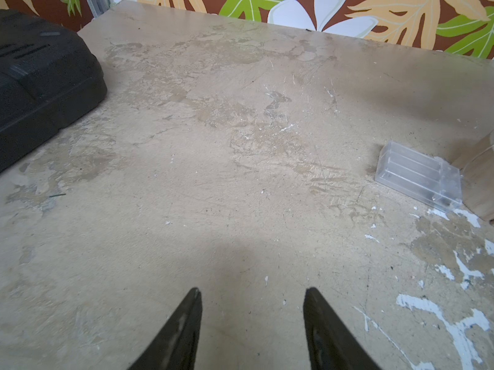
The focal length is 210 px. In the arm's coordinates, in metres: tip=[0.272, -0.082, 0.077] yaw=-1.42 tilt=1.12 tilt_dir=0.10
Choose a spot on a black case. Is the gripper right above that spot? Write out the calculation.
Black case: pixel (31, 82)
Spot straight below the gripper: (243, 318)
Gap right in the picture ≈ -0.198 m
Gap up in the picture ≈ 0.163 m
Picture right, in the arm's axes = (cos(yaw), sin(yaw)) = (cos(-1.42), sin(-1.42)) = (0.150, -0.989)
Picture up, in the arm's axes = (-sin(yaw), cos(yaw)) = (0.989, 0.150)
Move = gap right × picture right + gap up × picture up = -0.198 × (0.150, -0.989) + 0.163 × (0.989, 0.150) = (0.132, 0.220) m
Goal = tip + move = (0.272, -0.082) + (0.132, 0.220) = (0.404, 0.138) m
Length of the move = √(0.132² + 0.220²) = 0.257 m
Lined up (within 0.02 m)? 0.257 ≥ 0.02, so no
